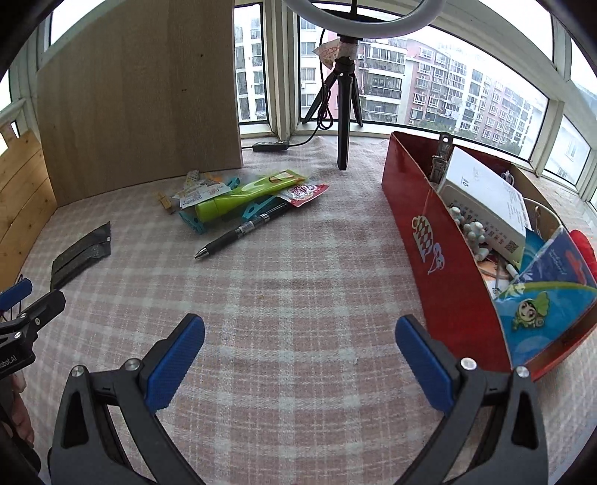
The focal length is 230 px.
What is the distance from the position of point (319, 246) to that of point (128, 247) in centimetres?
24.9

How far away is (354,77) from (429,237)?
1.014 ft

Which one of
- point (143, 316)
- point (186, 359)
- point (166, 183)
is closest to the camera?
point (186, 359)

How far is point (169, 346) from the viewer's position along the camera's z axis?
0.074 m

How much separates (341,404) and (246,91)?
1.775 ft

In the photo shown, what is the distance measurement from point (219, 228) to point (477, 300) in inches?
10.33

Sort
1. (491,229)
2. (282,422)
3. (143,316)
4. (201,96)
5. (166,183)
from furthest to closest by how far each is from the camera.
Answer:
(166,183)
(201,96)
(143,316)
(491,229)
(282,422)

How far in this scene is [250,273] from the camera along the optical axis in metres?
0.220

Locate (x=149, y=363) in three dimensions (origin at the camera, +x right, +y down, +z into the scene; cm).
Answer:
(-5.4, 4.1, 6.2)

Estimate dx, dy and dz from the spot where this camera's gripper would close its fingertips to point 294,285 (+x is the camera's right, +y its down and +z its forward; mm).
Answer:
(-6, -2, 81)

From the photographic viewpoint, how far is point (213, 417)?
13.1 centimetres

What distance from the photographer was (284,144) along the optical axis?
1.237 ft

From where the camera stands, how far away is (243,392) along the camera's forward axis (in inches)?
5.75

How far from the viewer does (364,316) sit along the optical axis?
188 mm

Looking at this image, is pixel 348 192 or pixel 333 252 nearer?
pixel 333 252

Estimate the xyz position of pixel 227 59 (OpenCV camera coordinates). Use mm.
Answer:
(-107, -282, 242)

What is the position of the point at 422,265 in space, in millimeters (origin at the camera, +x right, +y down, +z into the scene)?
(114, 16, 191)

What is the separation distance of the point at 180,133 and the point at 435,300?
0.413 m

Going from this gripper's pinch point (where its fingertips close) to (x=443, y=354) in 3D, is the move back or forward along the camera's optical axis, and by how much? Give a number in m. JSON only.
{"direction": "back", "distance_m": 0.061}

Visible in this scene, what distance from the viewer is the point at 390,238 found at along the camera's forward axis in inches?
9.73

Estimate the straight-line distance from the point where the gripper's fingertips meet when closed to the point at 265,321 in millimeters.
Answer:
70

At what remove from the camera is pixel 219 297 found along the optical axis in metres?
0.201

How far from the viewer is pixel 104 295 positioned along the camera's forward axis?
0.195 meters

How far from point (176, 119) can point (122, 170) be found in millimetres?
159

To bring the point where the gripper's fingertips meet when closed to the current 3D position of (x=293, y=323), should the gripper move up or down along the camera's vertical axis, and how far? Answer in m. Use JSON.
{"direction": "down", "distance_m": 0.026}

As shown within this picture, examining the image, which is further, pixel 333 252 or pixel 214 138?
pixel 214 138
